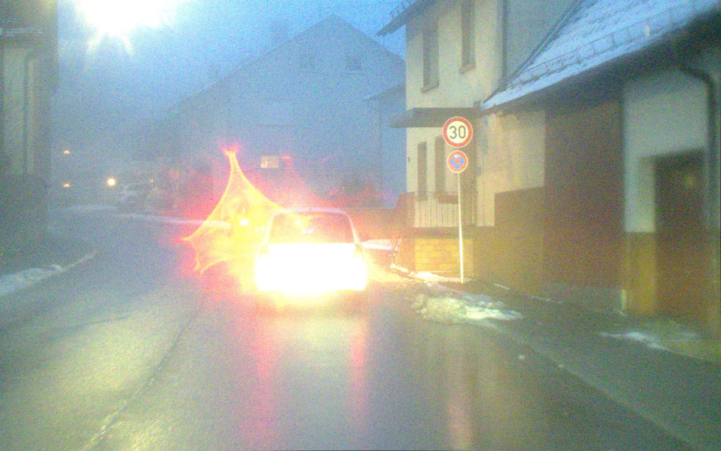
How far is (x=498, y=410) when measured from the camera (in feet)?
81.5

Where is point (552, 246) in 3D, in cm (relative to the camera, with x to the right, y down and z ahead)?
(331, 43, 2182)

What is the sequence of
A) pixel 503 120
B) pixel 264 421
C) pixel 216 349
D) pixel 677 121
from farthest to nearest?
pixel 503 120 > pixel 677 121 > pixel 216 349 > pixel 264 421

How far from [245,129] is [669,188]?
48.6 metres

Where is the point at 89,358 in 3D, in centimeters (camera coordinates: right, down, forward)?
(-264, 135, 1268)

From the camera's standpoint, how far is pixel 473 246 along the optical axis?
82.7 feet

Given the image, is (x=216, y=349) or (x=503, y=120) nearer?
(x=216, y=349)

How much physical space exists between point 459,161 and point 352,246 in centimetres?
780

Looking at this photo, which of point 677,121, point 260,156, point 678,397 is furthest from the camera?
point 260,156

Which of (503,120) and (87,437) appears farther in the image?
(503,120)

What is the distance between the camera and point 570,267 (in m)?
20.6

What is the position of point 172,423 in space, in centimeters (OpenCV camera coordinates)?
(-129, 139, 889)

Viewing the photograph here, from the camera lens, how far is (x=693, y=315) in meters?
16.6

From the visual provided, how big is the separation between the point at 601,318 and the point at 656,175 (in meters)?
2.09

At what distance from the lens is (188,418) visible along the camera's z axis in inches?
355

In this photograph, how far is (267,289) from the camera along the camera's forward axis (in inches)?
680

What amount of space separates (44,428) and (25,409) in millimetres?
802

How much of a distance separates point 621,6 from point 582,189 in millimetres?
3812

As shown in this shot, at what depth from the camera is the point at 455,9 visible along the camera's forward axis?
28.7 meters

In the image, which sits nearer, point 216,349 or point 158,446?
point 158,446

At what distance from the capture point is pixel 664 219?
17481 millimetres

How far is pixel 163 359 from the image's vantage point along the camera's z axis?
12.4 metres

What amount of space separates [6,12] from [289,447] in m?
28.6
